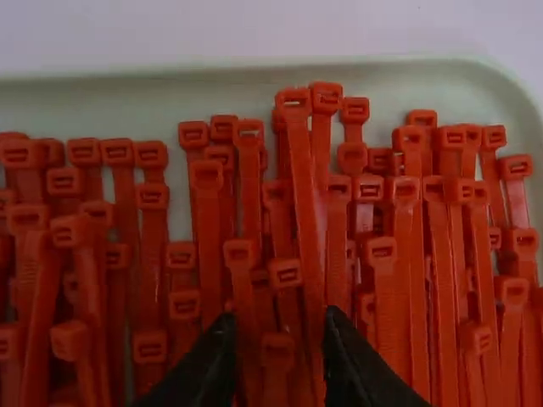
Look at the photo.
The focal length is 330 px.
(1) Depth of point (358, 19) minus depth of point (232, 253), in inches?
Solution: 1
